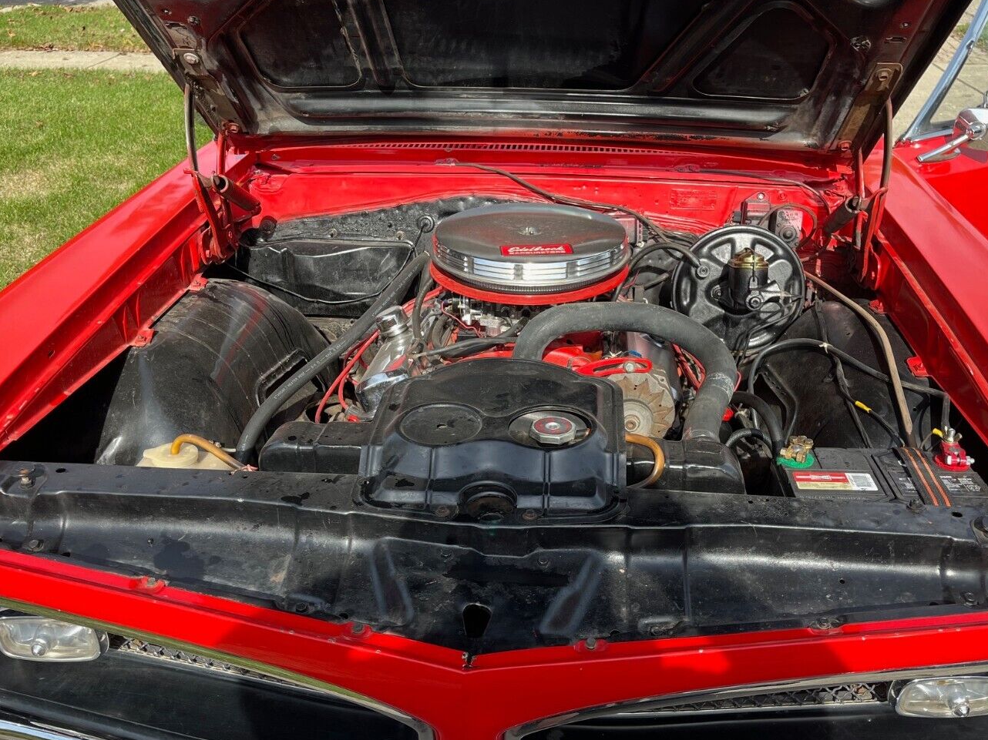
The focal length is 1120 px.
Q1. Checking: how far is the turn signal lens @ (954, 697) from the black rubber hose @ (652, 326)?
Options: 2.3 feet | 4.7 feet
A1. 2.3 feet

Q2. What's the camera depth reading for the chrome air cleaner @ (529, 253)?
Options: 3.8 feet | 16.8 feet | 10.2 feet | 6.2 feet
A2. 6.2 feet

Q3. As seen in the photo, which lies farther from the camera: the black rubber hose @ (652, 326) or the car battery @ (885, 477)?
Options: the black rubber hose | the car battery
A3. the black rubber hose

Q4. What is the longest dimension of the chrome air cleaner @ (529, 253)?
Options: 0.7 feet | 2.8 feet | 1.1 feet | 1.8 feet
A4. 1.1 feet

